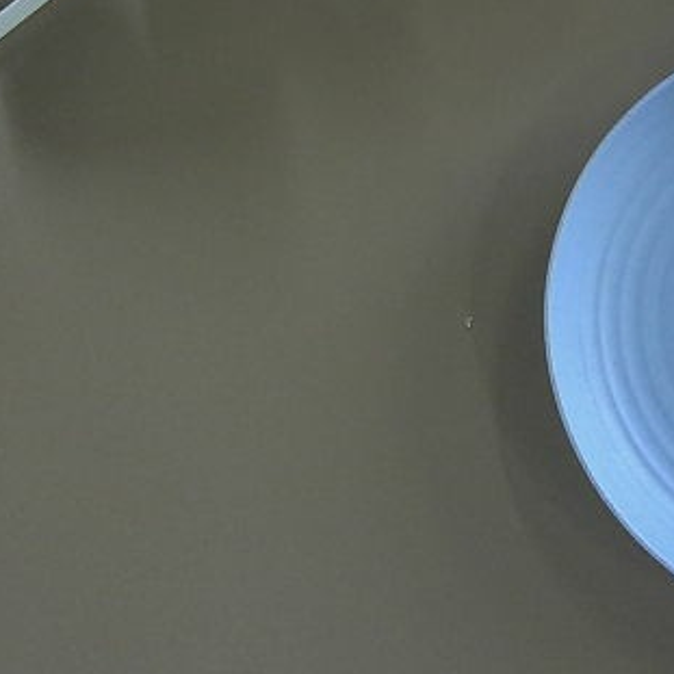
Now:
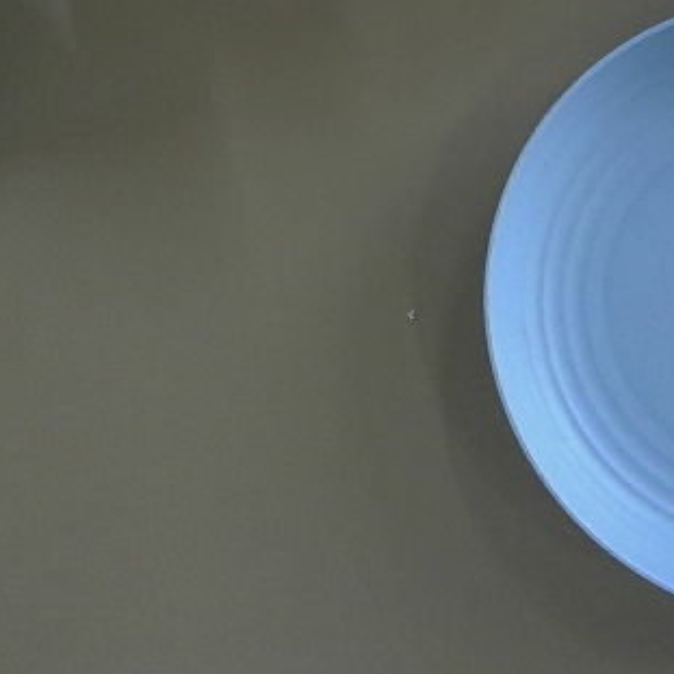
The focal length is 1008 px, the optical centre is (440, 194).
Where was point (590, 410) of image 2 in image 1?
[644, 422]
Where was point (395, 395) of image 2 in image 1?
[451, 400]
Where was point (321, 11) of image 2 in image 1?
[390, 23]
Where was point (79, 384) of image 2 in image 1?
[142, 378]
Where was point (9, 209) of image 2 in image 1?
[80, 205]
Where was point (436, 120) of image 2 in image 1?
[499, 133]
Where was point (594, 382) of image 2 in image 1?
[649, 395]
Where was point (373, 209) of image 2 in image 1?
[435, 217]
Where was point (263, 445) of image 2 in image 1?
[320, 444]
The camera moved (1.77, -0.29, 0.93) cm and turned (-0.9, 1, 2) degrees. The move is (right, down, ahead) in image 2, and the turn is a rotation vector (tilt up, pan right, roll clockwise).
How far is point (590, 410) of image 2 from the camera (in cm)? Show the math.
In image 1: (644, 422)
Lens distortion: small
Corrected for the turn = (644, 422) rotated by (0.9, -1, -2) degrees = (633, 398)
Shift in x = 633 - 590 = 43 px
Pixels from centre = 633 - 440 = 193 px
Depth = (focal length * move right - pixels from centre * move ahead) / shift = (1008 * 1.77 - 193 * 0.93) / 43 = (1784.16 - 179.49) / 43 = 1604.67 / 43 = 37.3 cm
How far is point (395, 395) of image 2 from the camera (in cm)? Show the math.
In image 1: (451, 400)
Lens distortion: small
Corrected for the turn = (451, 400) rotated by (0.9, -1, -2) degrees = (440, 383)
Shift in x = 440 - 395 = 45 px
Pixels from centre = 440 - 440 = 0 px
Depth = (focal length * move right - pixels from centre * move ahead) / shift = (1008 * 1.77 - 0 * 0.93) / 45 = (1784.16 - 0) / 45 = 1784.16 / 45 = 39.6 cm
